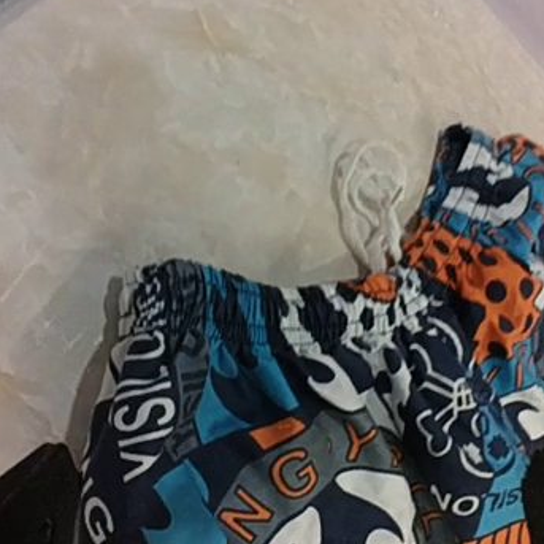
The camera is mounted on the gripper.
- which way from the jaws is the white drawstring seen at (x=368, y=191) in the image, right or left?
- right
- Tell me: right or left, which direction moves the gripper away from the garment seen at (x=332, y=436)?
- left
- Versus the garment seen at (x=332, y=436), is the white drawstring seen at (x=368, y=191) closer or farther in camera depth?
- farther
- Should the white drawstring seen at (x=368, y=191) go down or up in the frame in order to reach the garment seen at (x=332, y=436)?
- down
